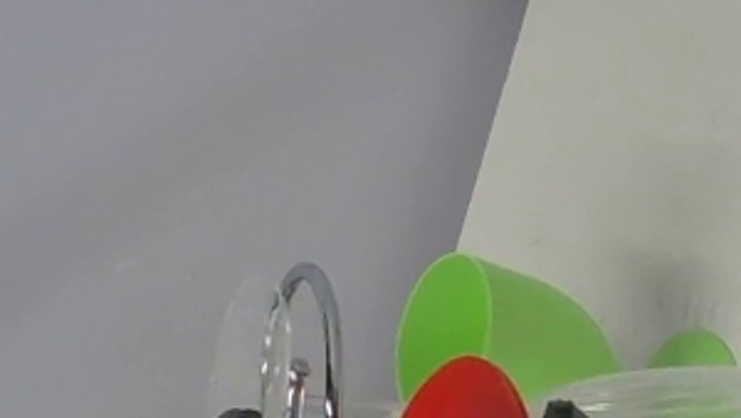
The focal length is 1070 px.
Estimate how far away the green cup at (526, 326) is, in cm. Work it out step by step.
True size ≈ 10.1 cm
Edges: (401, 326), (596, 326)
Size in the image = 596 − 401 = 195 px
Depth = focal length × true size / size in the image = 1070 × 10.1 / 195 = 55.4 cm
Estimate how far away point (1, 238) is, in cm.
70.8
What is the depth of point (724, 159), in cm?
61.1
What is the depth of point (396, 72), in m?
0.815
